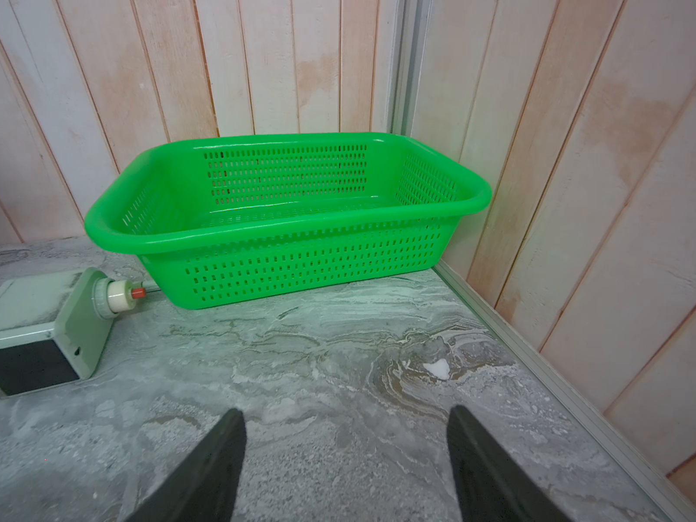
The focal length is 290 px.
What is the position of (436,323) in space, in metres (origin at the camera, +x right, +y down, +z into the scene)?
(0.087, 0.057, 0.287)

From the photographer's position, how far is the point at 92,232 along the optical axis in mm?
211

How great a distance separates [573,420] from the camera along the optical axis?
21.4 cm

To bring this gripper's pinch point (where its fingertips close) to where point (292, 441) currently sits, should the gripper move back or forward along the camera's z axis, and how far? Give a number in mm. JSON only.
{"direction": "forward", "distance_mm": 103}

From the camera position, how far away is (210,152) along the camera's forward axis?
0.409 metres

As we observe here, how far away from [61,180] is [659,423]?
686 mm

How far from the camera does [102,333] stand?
0.809 feet

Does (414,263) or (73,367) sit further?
(414,263)

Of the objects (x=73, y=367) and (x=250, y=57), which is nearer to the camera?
(x=73, y=367)

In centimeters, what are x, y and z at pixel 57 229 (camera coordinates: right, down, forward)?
(-40.7, -4.1, 41.0)

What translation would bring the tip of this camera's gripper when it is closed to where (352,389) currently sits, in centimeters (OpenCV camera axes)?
(0.2, 4.4, 13.4)

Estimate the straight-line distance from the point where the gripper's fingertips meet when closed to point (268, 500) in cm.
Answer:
12.2

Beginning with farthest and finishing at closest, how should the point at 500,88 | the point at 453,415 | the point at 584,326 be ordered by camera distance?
the point at 500,88 > the point at 584,326 > the point at 453,415

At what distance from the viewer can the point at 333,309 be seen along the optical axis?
0.299 metres

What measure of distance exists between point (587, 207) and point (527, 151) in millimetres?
81

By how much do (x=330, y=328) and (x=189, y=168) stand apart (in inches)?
11.78

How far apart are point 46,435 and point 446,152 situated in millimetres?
480

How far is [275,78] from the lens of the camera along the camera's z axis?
1.386 feet

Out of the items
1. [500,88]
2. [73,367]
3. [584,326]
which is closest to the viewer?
[73,367]

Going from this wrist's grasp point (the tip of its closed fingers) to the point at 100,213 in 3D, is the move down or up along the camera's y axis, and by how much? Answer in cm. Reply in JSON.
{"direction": "up", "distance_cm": 8.5}

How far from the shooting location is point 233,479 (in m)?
0.085

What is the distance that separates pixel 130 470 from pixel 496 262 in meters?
0.385

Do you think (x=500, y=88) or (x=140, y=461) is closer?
(x=140, y=461)

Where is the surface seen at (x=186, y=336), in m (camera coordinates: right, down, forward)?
(-0.145, 0.063, 0.265)

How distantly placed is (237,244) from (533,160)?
0.981ft

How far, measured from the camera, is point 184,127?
1.366ft

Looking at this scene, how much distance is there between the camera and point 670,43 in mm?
195
